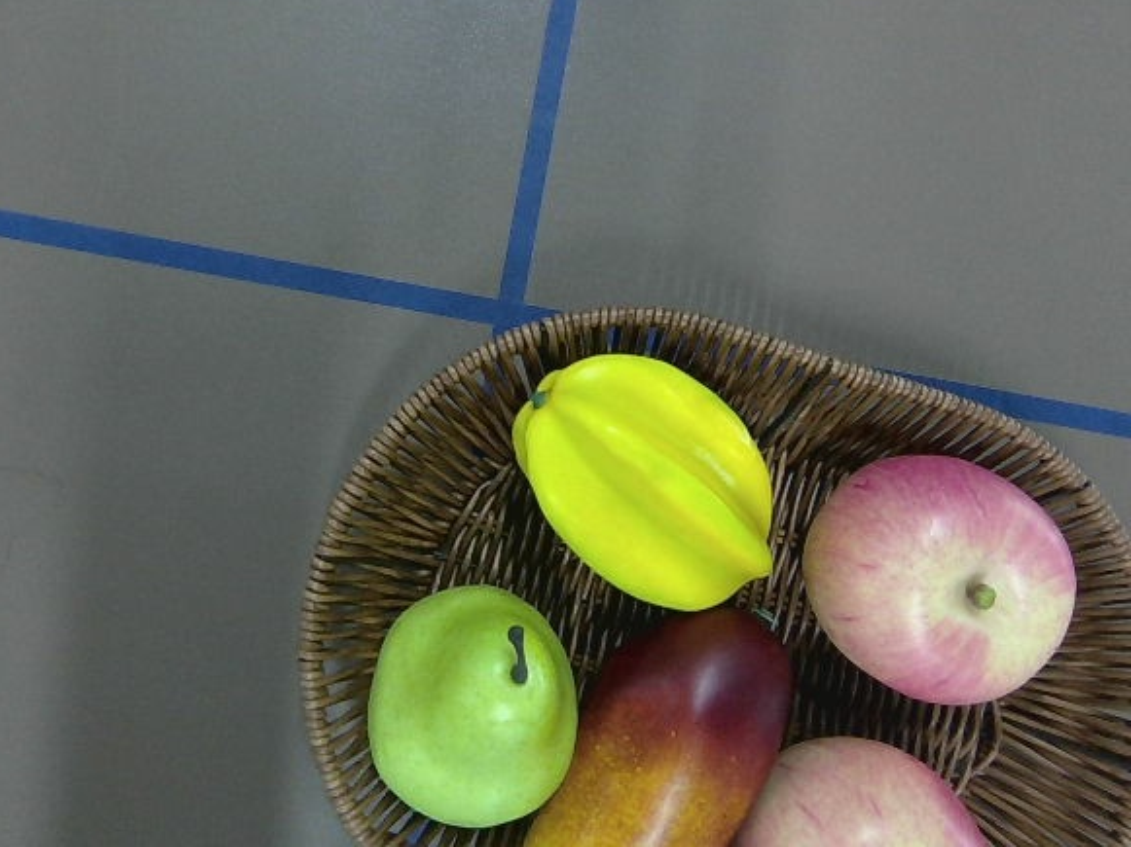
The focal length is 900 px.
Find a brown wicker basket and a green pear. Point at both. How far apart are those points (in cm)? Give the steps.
Brown wicker basket: at (433, 511), depth ≈ 33.4 cm
Green pear: at (472, 692), depth ≈ 26.2 cm
Offset in the image plane ≈ 4.6 cm
Depth offset = 33.4 - 26.2 = 7.2 cm
Straight-line distance = √(offset in the image plane² + depth offset²) = √(4.6² + 7.2²) = 8.5 cm
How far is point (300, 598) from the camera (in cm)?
34.3
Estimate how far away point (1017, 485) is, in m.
0.324
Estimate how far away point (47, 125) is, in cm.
33.9
